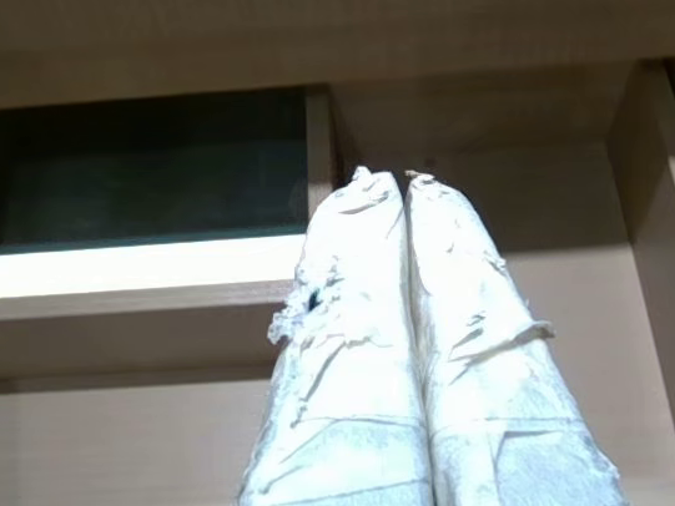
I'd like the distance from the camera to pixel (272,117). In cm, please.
approximately 78.1cm

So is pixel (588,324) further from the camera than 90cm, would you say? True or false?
false

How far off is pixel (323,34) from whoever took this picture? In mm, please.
approximately 506mm

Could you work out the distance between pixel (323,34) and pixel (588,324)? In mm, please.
approximately 309mm

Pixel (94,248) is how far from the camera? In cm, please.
approximately 72.0cm

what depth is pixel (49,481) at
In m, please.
approximately 0.598m

